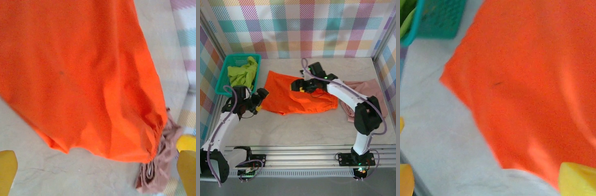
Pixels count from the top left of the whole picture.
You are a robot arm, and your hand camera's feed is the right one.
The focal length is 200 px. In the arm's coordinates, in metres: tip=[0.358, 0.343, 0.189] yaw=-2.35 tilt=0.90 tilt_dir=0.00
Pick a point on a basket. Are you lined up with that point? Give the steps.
Basket: pixel (442, 10)
Going straight down, the gripper lands at: (581, 146)
Offset right in the picture ≈ -0.193 m
Offset up in the picture ≈ 0.221 m
Picture right, in the arm's axes = (cos(yaw), sin(yaw)) = (cos(-2.35), sin(-2.35)) = (-0.703, -0.711)
Picture up, in the arm's axes = (-sin(yaw), cos(yaw)) = (0.711, -0.703)
Move = offset right × picture right + offset up × picture up = -0.193 × (-0.703, -0.711) + 0.221 × (0.711, -0.703) = (0.293, -0.018) m
New position = tip + move = (0.358, 0.343) + (0.293, -0.018) = (0.651, 0.325) m
Distance to move = √(0.293² + (-0.018)²) = 0.294 m
Lined up (within 0.02 m)? 0.294 ≥ 0.02, so no
